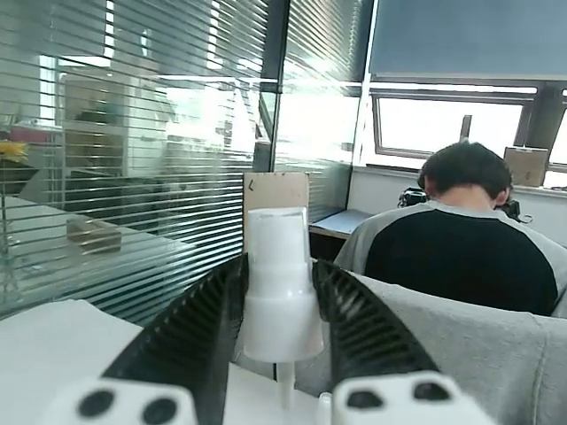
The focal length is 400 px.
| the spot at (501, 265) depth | 73.1 centimetres |
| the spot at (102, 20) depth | 86.8 centimetres |
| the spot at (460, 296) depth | 73.4 centimetres |
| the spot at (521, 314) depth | 47.7 centimetres |
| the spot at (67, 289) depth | 88.6 centimetres |
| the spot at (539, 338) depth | 44.3 centimetres |
